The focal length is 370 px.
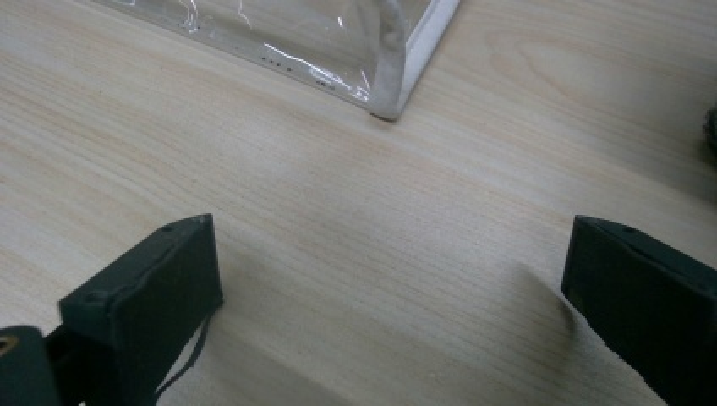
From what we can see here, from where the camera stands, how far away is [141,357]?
0.059 meters

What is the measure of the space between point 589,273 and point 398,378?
0.168 feet

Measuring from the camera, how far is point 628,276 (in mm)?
70

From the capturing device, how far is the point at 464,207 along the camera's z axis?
0.379ft

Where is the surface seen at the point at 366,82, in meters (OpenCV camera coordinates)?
(0.004, -0.047, 0.140)

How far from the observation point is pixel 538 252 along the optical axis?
0.358 feet

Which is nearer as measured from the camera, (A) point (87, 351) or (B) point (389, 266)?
(A) point (87, 351)

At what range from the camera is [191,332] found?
0.074 meters

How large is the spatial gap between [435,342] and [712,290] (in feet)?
0.188

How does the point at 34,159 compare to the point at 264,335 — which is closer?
the point at 264,335

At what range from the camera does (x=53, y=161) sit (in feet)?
0.394

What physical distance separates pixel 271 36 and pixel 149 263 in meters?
0.118

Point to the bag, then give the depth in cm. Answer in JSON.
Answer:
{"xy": [398, 87], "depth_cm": 13.2}

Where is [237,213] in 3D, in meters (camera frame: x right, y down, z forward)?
(-0.037, 0.003, 0.113)

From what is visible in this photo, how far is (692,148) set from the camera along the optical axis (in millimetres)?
128

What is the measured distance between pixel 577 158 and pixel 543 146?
12 millimetres

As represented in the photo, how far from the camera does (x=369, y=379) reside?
0.092 m

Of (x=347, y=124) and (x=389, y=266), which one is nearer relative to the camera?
(x=389, y=266)
